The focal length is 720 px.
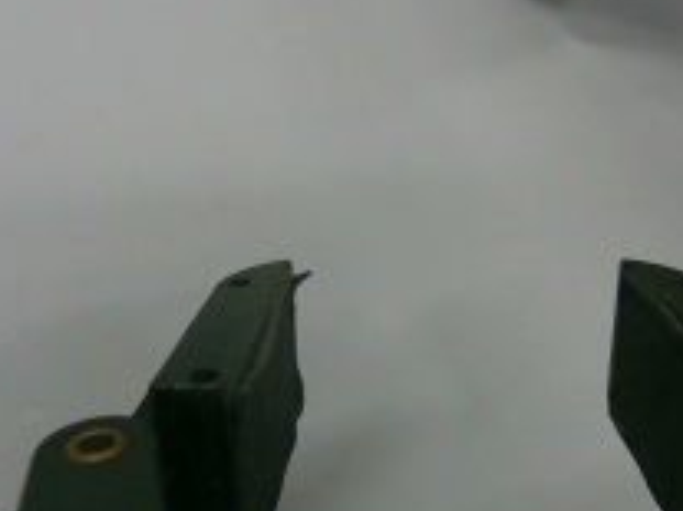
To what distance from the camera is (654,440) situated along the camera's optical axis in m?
0.085

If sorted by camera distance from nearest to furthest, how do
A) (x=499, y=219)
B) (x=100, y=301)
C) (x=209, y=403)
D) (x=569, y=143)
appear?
(x=209, y=403), (x=100, y=301), (x=499, y=219), (x=569, y=143)

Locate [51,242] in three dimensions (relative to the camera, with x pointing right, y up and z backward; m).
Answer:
(-0.056, 0.003, -0.144)

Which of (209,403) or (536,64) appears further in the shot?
(536,64)

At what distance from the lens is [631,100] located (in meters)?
0.223

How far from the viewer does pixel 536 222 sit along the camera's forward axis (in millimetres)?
179

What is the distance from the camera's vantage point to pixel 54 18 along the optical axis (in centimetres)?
18.4

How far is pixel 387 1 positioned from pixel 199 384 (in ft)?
0.588

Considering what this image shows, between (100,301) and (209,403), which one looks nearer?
(209,403)

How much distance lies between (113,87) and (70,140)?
0.065ft

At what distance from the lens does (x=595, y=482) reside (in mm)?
138

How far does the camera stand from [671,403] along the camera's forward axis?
0.264 feet

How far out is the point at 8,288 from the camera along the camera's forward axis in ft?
0.448

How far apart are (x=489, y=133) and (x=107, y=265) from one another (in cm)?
10.7

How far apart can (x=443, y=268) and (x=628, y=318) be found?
0.072 metres

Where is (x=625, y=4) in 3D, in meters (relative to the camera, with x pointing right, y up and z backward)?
(0.106, 0.093, -0.259)

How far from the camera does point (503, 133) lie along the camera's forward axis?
19.7cm

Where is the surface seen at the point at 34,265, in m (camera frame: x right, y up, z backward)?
(-0.058, -0.002, -0.140)

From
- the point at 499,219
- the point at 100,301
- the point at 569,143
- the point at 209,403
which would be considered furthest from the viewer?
the point at 569,143

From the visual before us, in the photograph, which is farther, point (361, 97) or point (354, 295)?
point (361, 97)

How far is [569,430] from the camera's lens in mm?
144

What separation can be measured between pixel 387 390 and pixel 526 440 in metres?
0.030

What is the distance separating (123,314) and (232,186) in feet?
0.133
